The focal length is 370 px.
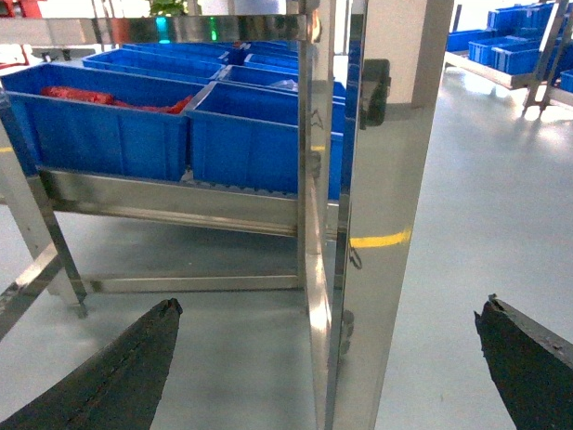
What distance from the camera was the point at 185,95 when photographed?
1117 mm

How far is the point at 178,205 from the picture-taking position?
893 mm

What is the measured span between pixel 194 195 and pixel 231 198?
3.43 inches

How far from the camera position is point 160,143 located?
87.3 centimetres

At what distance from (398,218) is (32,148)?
0.930 metres

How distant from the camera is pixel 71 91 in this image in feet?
3.542

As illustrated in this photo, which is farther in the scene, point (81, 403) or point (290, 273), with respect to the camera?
point (290, 273)

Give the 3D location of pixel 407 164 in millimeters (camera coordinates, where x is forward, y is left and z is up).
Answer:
(193, -63, 26)

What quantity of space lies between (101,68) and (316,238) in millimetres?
984

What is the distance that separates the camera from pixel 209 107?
1014 millimetres

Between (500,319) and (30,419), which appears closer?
(30,419)

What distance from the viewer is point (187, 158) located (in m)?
0.927

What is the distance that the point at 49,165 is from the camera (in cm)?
90.1

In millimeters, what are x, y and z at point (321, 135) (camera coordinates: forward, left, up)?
(720, -67, 153)

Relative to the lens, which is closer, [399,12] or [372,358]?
[399,12]

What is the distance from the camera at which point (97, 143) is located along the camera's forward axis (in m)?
0.872

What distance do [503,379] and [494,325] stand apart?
0.041 ft
